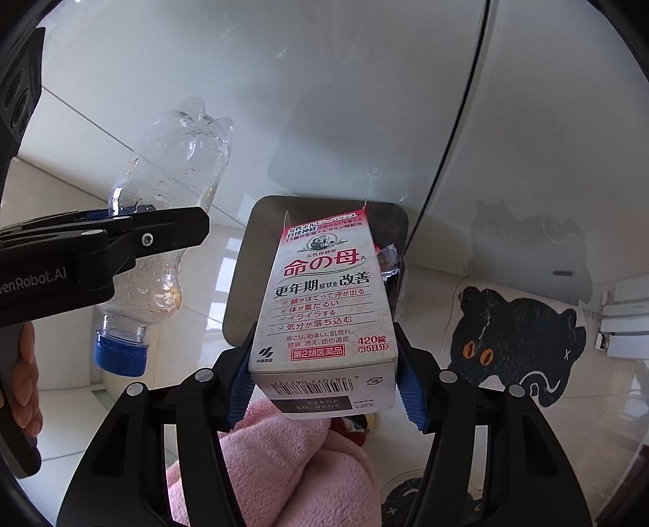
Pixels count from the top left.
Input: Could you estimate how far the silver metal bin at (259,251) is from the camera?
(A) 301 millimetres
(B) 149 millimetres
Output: (A)
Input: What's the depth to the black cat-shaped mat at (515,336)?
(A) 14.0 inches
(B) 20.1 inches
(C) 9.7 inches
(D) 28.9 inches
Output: (B)
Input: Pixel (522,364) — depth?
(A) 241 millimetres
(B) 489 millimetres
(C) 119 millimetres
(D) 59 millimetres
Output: (B)
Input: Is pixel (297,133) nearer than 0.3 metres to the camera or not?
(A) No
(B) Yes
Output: (B)
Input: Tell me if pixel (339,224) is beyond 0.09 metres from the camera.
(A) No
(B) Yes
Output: (B)
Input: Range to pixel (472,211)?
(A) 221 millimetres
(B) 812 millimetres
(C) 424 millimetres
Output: (A)
